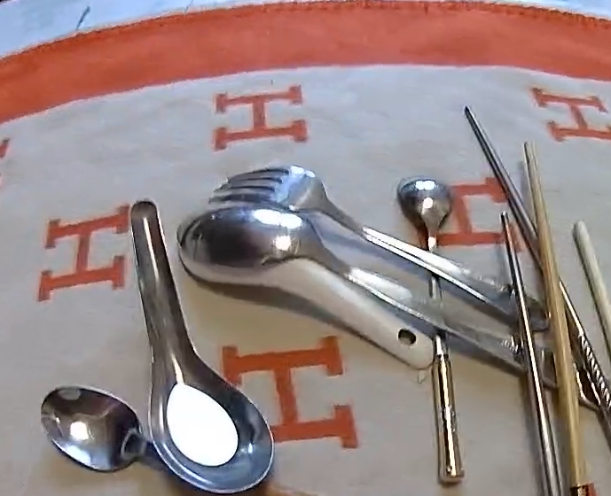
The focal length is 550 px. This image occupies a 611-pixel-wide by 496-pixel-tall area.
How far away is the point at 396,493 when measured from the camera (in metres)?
0.17

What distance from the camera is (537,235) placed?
0.23 metres

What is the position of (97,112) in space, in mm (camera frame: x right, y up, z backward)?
(-121, 81, -291)

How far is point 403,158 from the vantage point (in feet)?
0.84

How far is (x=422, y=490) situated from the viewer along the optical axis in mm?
174

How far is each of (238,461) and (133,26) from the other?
295 millimetres

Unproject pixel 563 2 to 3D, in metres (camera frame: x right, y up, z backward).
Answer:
(0.177, 0.200, -0.357)

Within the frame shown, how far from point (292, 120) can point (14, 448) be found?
0.20 meters

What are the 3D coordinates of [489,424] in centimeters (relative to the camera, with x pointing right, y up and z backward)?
(6.7, -6.5, -18.5)

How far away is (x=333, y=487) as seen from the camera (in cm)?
17.7

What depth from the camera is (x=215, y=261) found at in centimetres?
21.9

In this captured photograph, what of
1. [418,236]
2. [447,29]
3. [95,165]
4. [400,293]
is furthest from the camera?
[447,29]

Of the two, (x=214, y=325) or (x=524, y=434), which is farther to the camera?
(x=214, y=325)

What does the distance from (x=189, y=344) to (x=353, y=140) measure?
12.5 centimetres

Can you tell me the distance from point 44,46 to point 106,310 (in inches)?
9.22

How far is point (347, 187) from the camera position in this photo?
0.813 feet

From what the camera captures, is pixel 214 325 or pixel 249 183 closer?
pixel 214 325

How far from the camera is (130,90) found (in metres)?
0.30

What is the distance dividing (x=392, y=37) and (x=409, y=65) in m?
0.03

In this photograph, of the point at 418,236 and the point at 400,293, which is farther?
the point at 418,236

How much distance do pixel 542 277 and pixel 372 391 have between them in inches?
3.46

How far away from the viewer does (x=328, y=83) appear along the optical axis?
28.9cm

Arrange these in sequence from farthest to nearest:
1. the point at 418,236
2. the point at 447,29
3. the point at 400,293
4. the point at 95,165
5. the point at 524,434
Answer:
the point at 447,29, the point at 95,165, the point at 418,236, the point at 400,293, the point at 524,434
